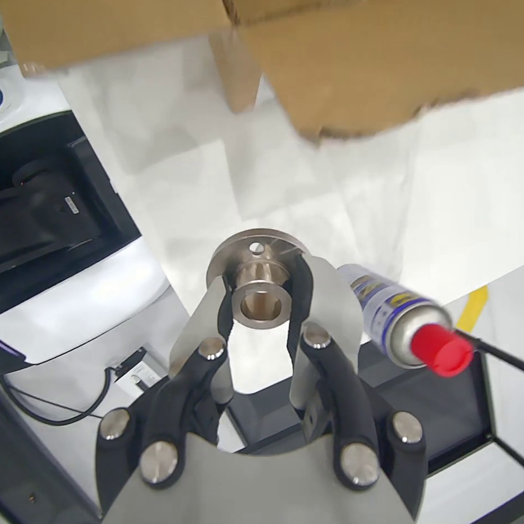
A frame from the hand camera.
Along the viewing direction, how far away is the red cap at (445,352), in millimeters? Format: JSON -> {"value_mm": 191}
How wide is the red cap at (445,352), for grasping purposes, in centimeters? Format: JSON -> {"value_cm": 4.4}
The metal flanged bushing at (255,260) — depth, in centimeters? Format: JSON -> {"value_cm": 12.5}
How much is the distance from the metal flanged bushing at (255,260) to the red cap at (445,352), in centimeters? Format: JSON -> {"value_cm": 16.5}
